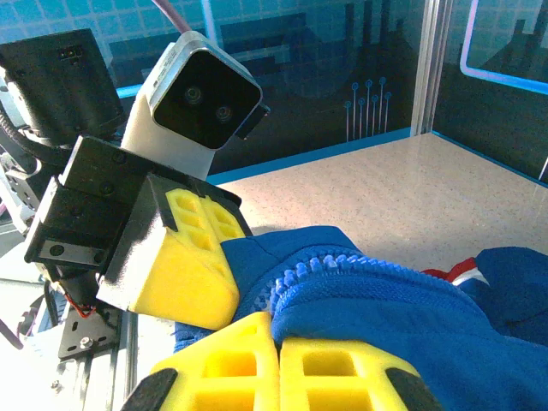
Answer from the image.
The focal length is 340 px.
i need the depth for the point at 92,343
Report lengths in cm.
40.3

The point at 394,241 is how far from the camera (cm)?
51.3

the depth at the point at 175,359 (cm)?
6.7

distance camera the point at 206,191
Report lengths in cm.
17.2

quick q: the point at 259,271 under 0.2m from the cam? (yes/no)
yes

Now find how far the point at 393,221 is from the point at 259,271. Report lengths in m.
0.478

